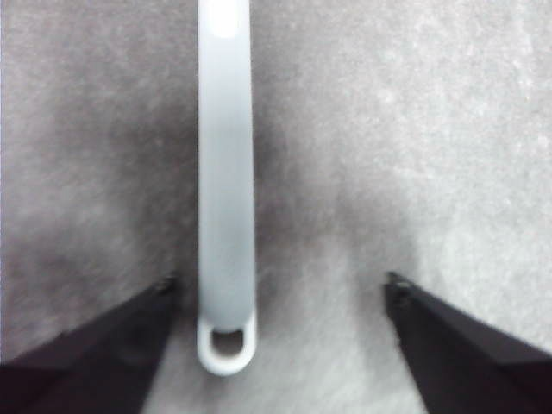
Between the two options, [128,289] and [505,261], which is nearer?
[128,289]

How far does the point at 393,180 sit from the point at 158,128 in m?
0.099

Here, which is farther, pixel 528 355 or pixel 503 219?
pixel 503 219

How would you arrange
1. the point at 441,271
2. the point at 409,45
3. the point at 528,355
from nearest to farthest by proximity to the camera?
1. the point at 528,355
2. the point at 441,271
3. the point at 409,45

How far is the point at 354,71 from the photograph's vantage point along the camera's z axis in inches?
6.97

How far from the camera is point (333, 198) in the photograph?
0.160 meters

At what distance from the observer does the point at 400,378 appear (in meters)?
0.152

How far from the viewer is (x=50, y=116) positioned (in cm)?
13.6

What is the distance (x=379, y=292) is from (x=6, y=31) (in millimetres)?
169

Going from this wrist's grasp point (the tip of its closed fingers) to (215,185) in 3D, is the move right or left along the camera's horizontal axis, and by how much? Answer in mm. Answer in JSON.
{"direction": "left", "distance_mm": 23}

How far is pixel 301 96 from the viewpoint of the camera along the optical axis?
167 mm

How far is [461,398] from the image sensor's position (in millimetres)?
90

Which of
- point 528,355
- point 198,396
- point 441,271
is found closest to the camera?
point 528,355

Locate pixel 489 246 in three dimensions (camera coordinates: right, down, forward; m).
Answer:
(0.093, 0.017, 0.177)

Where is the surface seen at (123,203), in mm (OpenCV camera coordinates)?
(-55, -1, 137)

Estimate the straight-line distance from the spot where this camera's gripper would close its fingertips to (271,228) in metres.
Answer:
0.026

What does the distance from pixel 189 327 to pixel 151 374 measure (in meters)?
0.025

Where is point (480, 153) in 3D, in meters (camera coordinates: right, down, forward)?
(0.094, -0.026, 0.187)

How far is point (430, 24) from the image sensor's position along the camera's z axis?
196mm

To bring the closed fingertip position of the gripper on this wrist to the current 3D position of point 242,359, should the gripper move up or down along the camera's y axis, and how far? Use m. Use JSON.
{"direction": "down", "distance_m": 0.025}

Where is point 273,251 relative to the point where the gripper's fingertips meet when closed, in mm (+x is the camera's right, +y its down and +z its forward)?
(-3, -10, 16)

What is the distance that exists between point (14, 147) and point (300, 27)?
122 mm

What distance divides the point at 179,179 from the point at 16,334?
7.0 centimetres

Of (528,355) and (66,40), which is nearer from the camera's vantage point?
(528,355)

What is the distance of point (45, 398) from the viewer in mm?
69

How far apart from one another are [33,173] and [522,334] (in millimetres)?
203

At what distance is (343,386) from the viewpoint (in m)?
0.145
